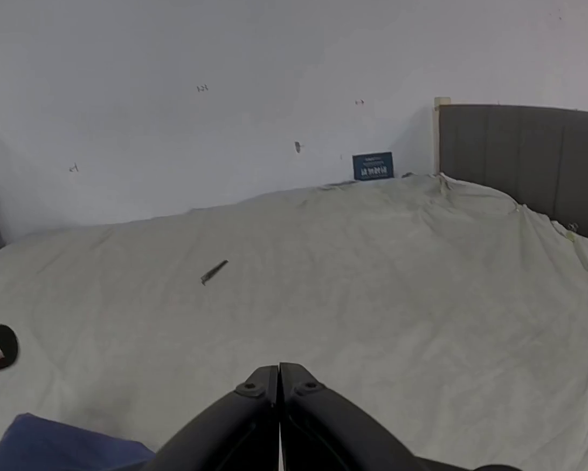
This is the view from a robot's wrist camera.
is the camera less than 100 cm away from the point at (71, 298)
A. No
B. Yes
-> B
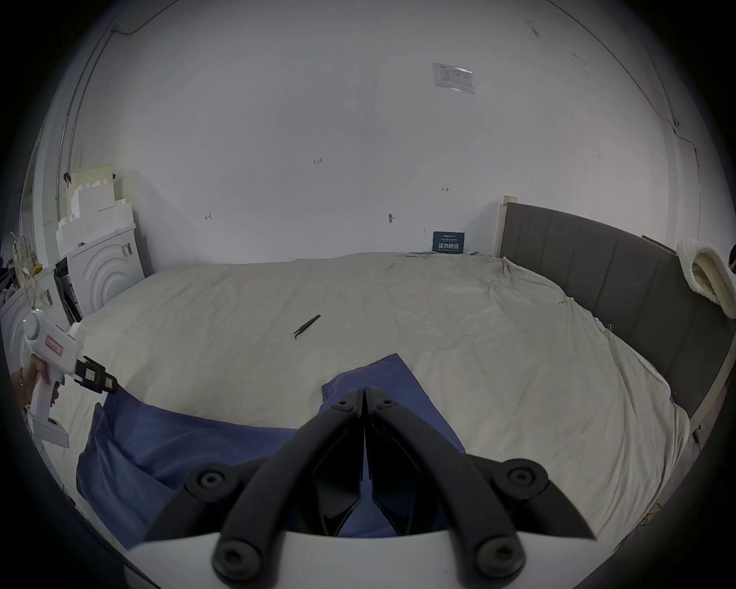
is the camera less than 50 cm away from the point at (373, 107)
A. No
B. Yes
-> A
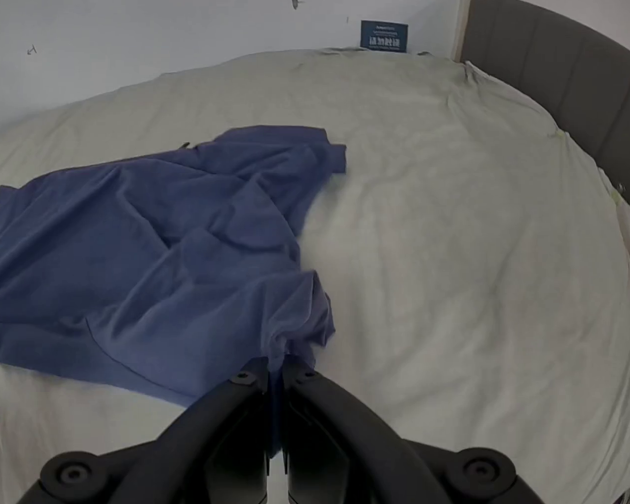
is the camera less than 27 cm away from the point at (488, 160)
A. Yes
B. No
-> B
